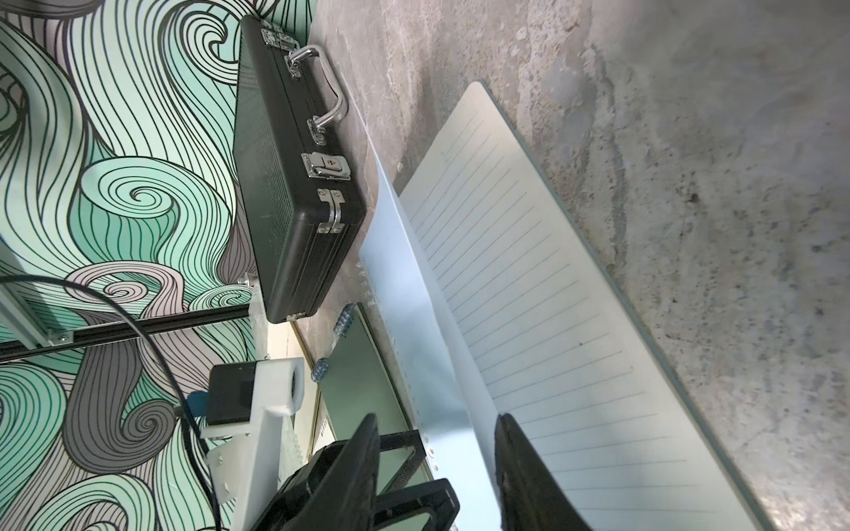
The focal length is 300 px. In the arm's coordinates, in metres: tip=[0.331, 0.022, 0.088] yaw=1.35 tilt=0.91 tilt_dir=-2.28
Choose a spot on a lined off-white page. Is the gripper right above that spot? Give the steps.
Lined off-white page: pixel (568, 366)
Where the gripper would land: (562, 360)
Gap right in the picture ≈ 0.003 m
Gap up in the picture ≈ -0.002 m
Picture right, in the arm's axes = (cos(yaw), sin(yaw)) = (cos(1.35), sin(1.35)) = (0.219, 0.976)
Picture up, in the arm's axes = (-sin(yaw), cos(yaw)) = (-0.976, 0.219)
Move = gap right × picture right + gap up × picture up = 0.003 × (0.219, 0.976) + (-0.002) × (-0.976, 0.219) = (0.003, 0.002) m
Target = tip + move = (0.331, 0.022) + (0.003, 0.002) = (0.334, 0.024) m
Distance to move = √(0.003² + 0.002²) = 0.004 m
Lined up (within 0.02 m)? 0.004 < 0.02, so yes
